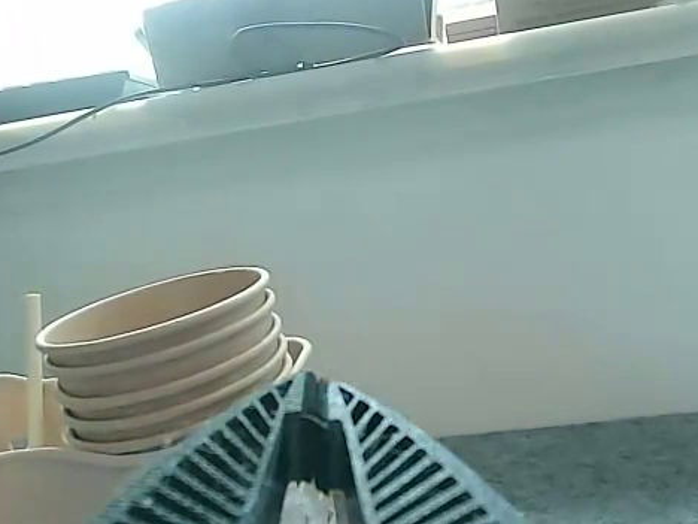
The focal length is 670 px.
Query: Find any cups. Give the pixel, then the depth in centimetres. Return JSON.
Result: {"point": [166, 351], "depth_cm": 19.0}
